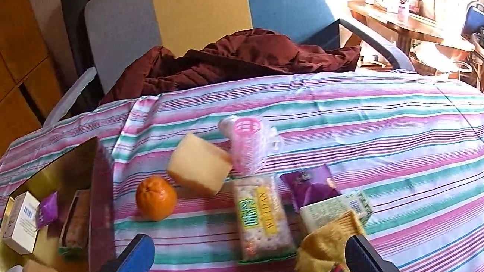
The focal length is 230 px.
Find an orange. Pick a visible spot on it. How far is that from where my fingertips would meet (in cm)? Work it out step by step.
Where the fingertips would meet: at (251, 231), depth ~ 12.9 cm
Orange: at (156, 198), depth ~ 22.7 cm
Forward = object depth - fingertip depth = 22.7 - 12.9 = 9.8 cm
Right of the fingertips ~ -9.9 cm
Down from the fingertips ~ -0.5 cm
Total distance = sqrt(forward**2 + right**2 + down**2) = sqrt(9.8**2 + (-9.9)**2 + (-0.5)**2) = 13.9 cm
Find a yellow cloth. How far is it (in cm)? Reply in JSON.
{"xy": [324, 261], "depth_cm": 15.9}
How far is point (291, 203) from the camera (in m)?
0.252
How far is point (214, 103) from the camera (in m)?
0.397
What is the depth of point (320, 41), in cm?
83.2
